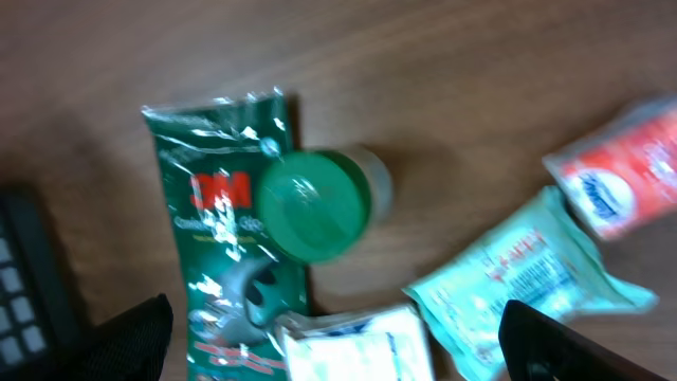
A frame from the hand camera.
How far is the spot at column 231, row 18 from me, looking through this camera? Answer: 0.290 m
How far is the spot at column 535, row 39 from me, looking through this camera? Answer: 0.215 m
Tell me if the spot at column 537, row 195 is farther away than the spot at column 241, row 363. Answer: no
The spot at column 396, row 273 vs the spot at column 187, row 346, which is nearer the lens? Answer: the spot at column 396, row 273
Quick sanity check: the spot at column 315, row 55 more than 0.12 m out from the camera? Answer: yes
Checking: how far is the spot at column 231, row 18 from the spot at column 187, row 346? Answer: 0.312 m
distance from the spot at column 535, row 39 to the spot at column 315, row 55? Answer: 0.152 m
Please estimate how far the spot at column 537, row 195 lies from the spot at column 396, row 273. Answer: 0.117 m
